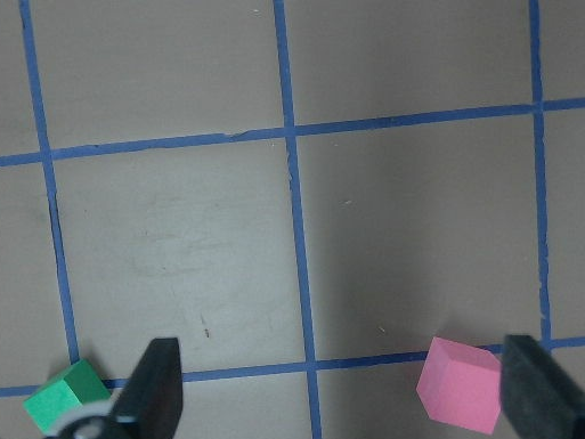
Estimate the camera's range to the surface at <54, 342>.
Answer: Around 54 cm.
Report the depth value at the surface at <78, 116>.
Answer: Somewhere near 51 cm.
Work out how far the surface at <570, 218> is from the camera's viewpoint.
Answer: Approximately 51 cm.
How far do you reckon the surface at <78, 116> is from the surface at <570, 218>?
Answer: Best guess: 49 cm.
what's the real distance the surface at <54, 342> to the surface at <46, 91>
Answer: Around 25 cm.
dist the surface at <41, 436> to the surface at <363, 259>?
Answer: About 38 cm, straight-line.
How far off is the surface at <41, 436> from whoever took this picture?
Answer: Looks like 55 cm.
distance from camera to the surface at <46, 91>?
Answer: 51 cm or so.
